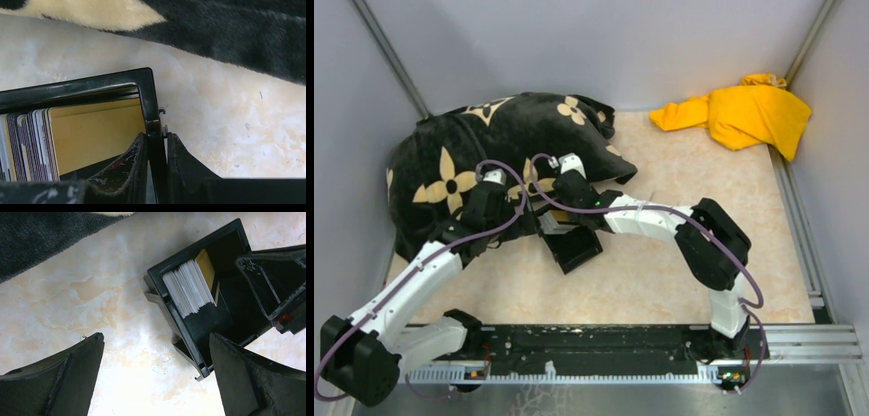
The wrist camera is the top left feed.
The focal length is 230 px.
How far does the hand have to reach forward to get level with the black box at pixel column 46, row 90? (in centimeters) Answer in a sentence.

For the fingertips to be even with the black box at pixel column 46, row 90, the arm must advance 1.6 cm.

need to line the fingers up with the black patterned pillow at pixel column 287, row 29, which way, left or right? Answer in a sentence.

In the photo, the black patterned pillow at pixel column 287, row 29 is found to the right of the gripper.

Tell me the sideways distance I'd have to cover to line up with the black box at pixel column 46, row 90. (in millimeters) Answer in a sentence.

The lateral offset of the black box at pixel column 46, row 90 from the gripper fingertips is 68 mm to the left.

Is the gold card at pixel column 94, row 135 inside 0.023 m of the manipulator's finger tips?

No.

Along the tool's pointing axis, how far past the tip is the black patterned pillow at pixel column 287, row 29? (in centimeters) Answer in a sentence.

The along-axis distance from the fingertips to the black patterned pillow at pixel column 287, row 29 works out to 0.7 cm.

